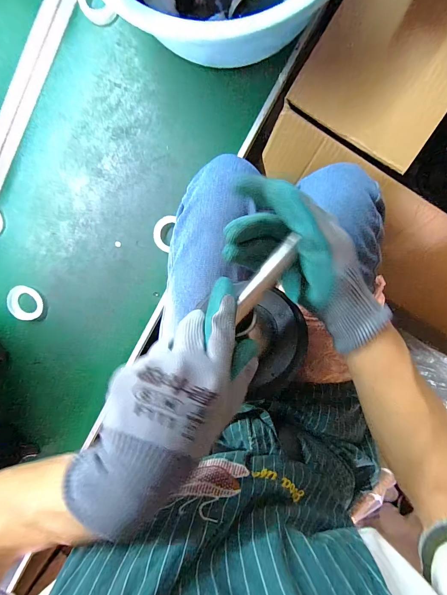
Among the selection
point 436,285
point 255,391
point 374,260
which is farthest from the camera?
point 436,285

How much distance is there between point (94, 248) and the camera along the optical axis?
50.8cm

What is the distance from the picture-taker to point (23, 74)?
19.36 inches

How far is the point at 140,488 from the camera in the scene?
17.2 centimetres

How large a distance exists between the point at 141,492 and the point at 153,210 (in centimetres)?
41.7

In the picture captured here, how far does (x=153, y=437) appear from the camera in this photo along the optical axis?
0.574 ft

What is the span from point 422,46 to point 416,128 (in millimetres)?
105

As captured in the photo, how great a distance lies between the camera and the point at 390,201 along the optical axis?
1.438 feet

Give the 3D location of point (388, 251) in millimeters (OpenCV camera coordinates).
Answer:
(305, -84, 520)

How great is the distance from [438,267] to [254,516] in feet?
1.718

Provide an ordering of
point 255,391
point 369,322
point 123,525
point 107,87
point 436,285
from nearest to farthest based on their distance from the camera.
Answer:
point 123,525 < point 369,322 < point 255,391 < point 107,87 < point 436,285

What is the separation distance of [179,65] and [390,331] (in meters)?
0.487

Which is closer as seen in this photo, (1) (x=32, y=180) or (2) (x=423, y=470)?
(2) (x=423, y=470)

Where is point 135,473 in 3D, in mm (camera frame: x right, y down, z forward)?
(-52, 107, 173)

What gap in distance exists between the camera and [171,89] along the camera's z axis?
469 mm

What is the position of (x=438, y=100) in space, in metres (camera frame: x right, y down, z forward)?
(0.297, -0.270, 0.392)

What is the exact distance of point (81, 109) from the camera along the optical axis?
19.05 inches

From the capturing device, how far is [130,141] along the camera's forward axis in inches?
18.98

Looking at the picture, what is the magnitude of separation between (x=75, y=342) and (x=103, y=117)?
0.381m

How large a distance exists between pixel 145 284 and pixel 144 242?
72 millimetres

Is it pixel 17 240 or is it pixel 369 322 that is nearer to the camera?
pixel 369 322

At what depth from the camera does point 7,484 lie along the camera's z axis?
240mm

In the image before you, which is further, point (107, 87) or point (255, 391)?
point (107, 87)
